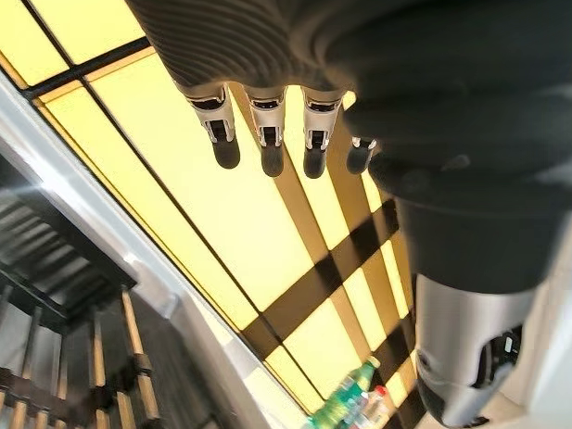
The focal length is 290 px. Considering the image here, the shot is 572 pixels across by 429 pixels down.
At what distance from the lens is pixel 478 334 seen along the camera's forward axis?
0.069 meters

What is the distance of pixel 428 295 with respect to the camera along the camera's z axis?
7.4 centimetres

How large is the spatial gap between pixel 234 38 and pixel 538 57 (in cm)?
6.0

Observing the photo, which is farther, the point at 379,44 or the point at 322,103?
the point at 322,103

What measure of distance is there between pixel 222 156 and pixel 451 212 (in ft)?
0.422

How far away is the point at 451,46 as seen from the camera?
0.159ft

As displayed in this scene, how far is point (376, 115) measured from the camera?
0.201ft

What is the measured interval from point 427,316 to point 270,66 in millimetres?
79

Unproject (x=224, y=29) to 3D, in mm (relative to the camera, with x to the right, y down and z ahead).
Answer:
(-14, -43, 70)

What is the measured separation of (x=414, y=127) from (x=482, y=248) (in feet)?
0.095

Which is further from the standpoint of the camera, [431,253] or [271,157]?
[271,157]

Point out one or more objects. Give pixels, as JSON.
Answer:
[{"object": "yellow-paned window", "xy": [227, 217]}]

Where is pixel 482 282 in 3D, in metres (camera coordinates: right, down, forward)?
(0.043, 0.015, 0.063)

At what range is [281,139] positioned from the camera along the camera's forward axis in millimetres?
175

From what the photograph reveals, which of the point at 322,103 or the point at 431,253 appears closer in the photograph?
the point at 431,253

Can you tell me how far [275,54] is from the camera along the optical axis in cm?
7.4

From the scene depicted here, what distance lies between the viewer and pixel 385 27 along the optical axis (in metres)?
0.052

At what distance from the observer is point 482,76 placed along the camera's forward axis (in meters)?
0.049
